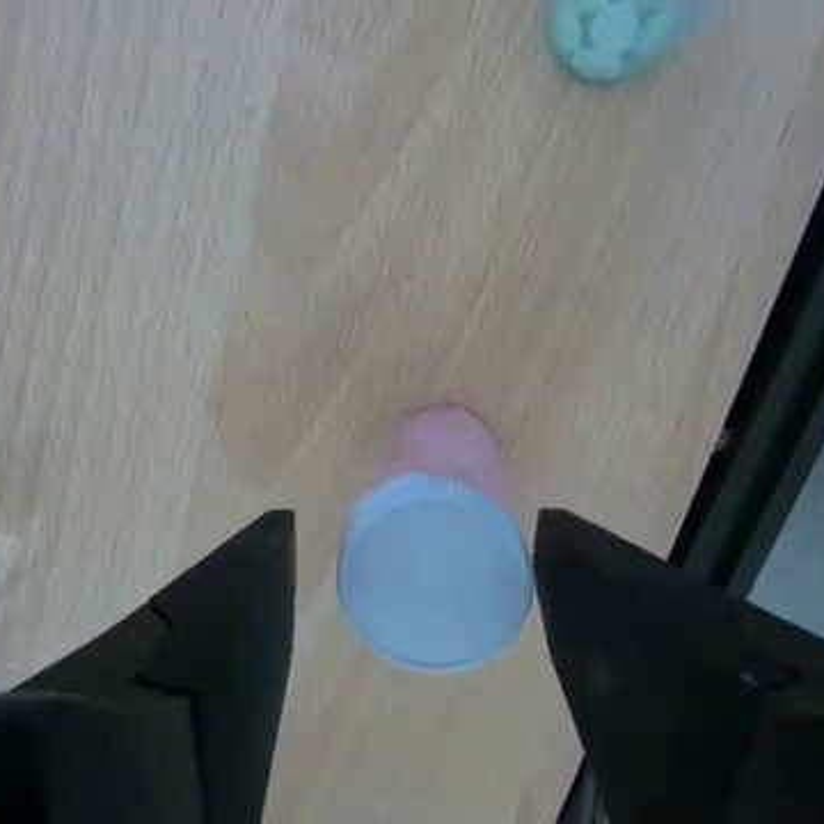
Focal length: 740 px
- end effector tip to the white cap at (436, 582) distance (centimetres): 1.1
